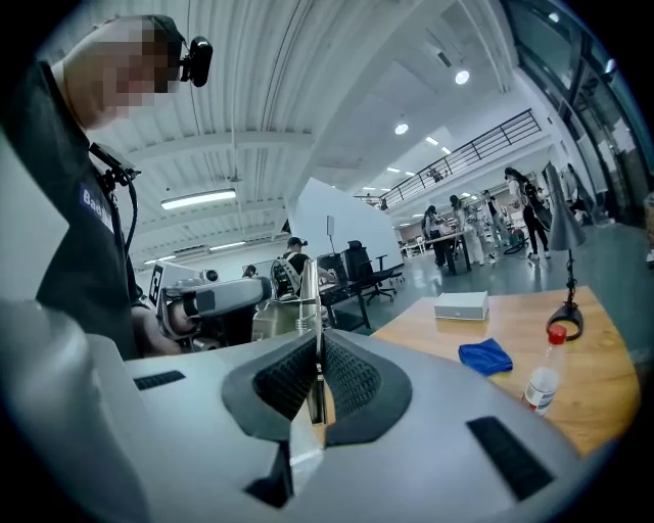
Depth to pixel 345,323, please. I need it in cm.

Approximately 207.5 centimeters.

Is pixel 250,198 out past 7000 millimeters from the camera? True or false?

false

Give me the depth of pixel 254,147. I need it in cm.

The depth is 153.2 centimeters.

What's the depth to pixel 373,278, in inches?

Close to 105.2 inches.

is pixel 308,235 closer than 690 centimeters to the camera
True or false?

true

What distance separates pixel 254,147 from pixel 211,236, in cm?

Roughly 363.4 centimeters in a straight line.

